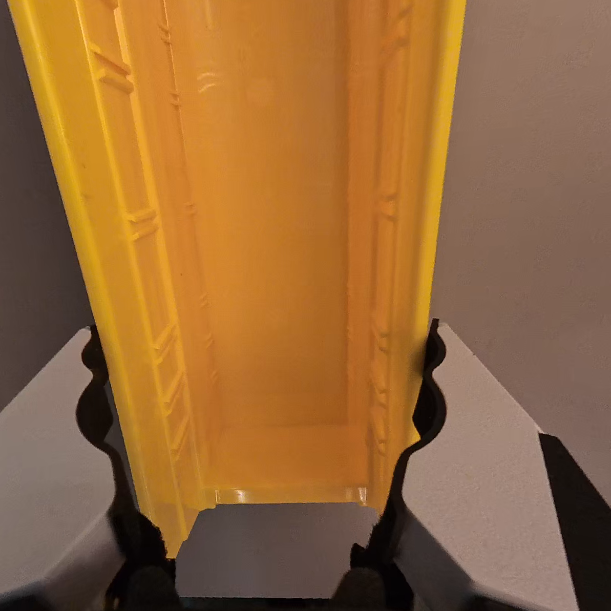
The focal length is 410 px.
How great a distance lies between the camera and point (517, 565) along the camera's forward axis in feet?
0.20

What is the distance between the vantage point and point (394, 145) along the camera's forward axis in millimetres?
140

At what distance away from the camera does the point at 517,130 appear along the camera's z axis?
23.6 centimetres

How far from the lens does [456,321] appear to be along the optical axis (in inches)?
10.42

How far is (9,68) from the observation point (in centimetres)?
21.0

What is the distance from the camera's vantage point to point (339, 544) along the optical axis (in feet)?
1.04

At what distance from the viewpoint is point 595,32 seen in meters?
0.23

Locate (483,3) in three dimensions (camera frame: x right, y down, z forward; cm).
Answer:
(7.9, -13.5, 21.9)

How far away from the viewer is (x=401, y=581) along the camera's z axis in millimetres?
123

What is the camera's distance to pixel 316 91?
19.7cm
